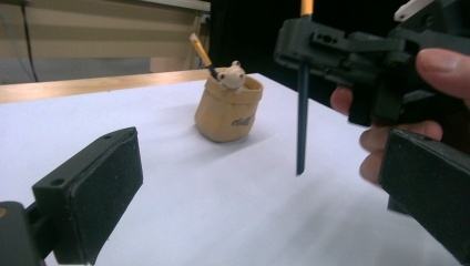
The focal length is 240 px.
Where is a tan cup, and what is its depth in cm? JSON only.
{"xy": [225, 112], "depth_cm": 30.3}
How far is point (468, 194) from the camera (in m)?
0.06
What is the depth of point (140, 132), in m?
0.30
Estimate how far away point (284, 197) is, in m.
0.27
